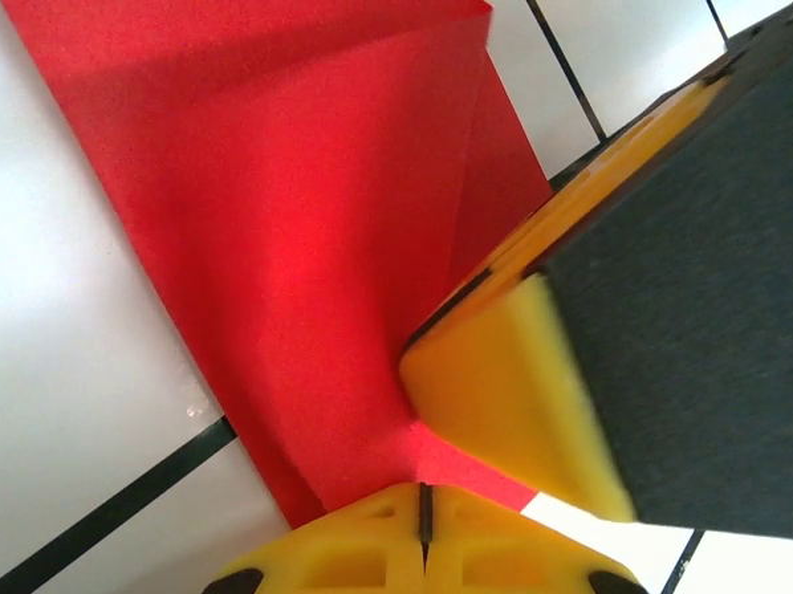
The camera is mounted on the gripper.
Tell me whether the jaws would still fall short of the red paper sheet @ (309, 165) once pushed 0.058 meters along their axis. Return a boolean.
False

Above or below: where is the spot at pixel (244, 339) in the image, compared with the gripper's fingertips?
Above.

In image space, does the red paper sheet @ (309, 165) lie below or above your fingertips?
Above.

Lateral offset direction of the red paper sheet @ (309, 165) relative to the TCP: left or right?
Left.

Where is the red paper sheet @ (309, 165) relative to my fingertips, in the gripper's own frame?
Left by 0.022 meters, then up by 0.055 meters, then forward by 0.030 meters.

